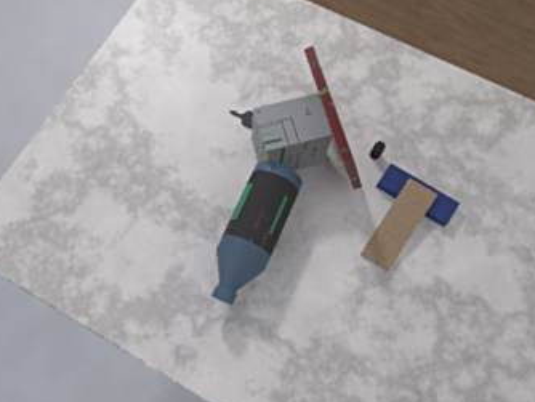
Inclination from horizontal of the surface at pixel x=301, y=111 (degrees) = 0
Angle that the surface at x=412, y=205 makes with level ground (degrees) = 9
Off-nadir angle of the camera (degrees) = 21
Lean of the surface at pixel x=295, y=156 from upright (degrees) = 0
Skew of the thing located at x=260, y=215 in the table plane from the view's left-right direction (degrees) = 67
